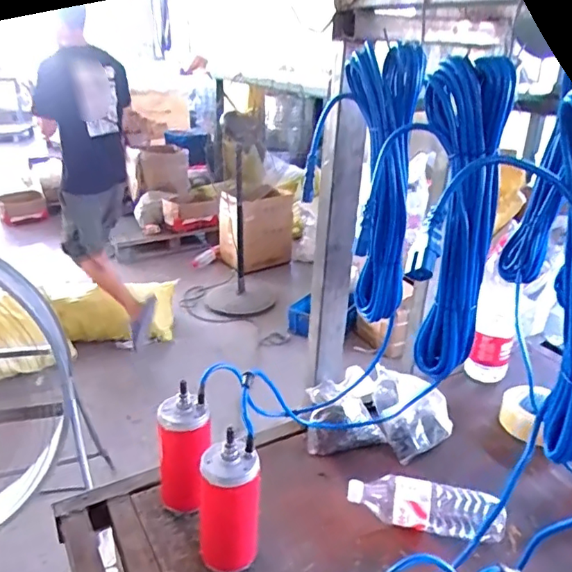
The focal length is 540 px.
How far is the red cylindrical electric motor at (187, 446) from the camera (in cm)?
81.3
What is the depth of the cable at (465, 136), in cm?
58.5
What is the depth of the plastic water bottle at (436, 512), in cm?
81.7
